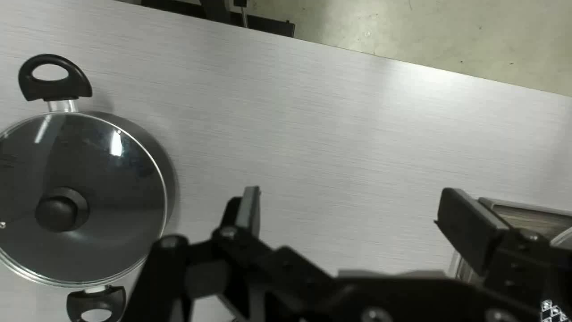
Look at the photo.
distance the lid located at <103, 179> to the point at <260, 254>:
0.405 m
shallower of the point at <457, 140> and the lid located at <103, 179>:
The lid located at <103, 179>
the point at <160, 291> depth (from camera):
0.087 m
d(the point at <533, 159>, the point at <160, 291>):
0.748 m
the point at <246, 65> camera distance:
0.538 m
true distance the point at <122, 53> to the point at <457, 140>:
0.593 m
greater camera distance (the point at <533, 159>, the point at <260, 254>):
The point at <533, 159>
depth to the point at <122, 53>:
0.510 m
